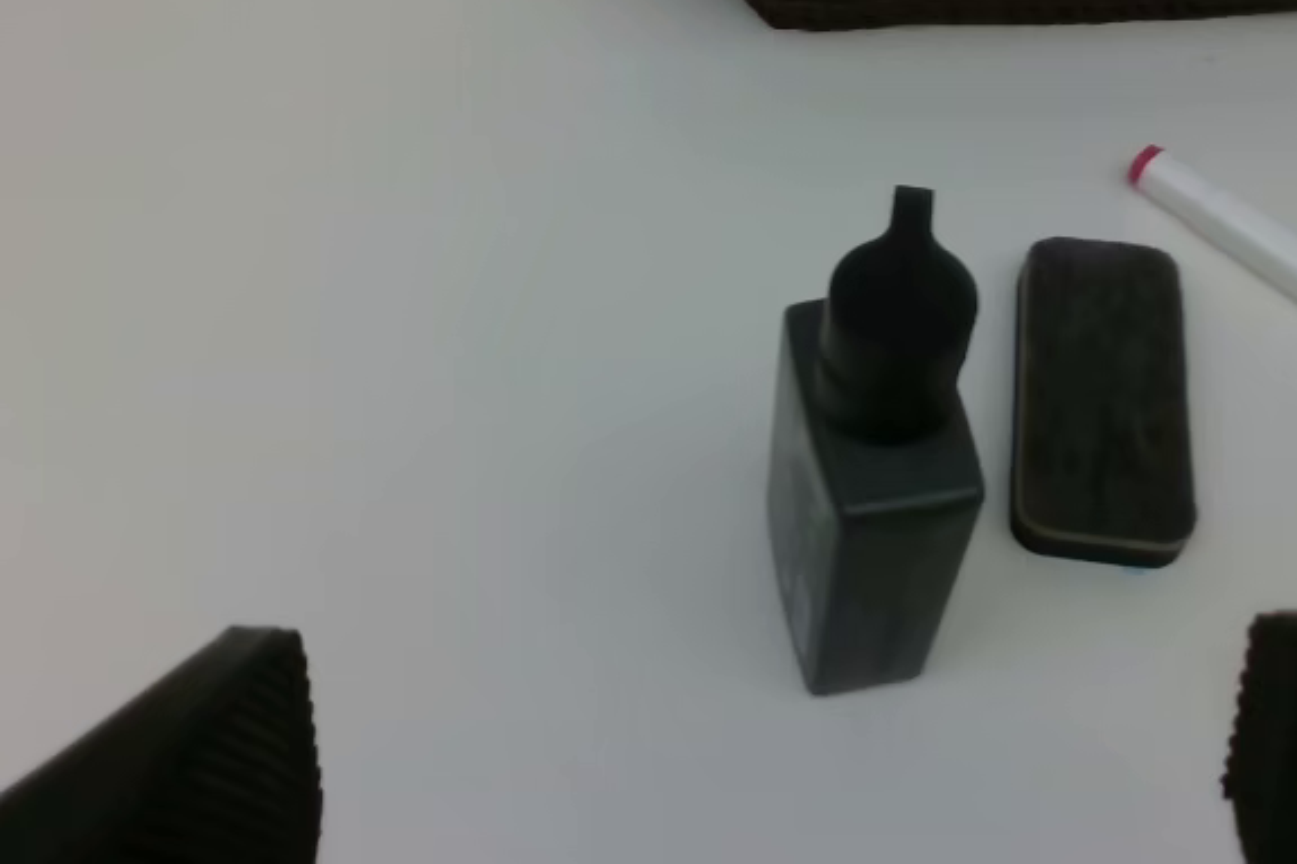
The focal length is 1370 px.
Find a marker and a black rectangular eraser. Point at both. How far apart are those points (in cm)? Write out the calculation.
Marker: at (1295, 267), depth ≈ 45.6 cm
Black rectangular eraser: at (1099, 402), depth ≈ 41.2 cm
Difference across the image ≈ 8.7 cm
Depth difference = 45.6 - 41.2 = 4.4 cm
Distance = √(difference across the image² + depth difference²) = √(8.7² + 4.4²) = 9.7 cm
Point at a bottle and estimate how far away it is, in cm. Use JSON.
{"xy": [874, 492], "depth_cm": 29.9}
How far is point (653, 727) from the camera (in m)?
0.376
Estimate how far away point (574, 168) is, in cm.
49.5
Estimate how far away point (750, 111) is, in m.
0.512
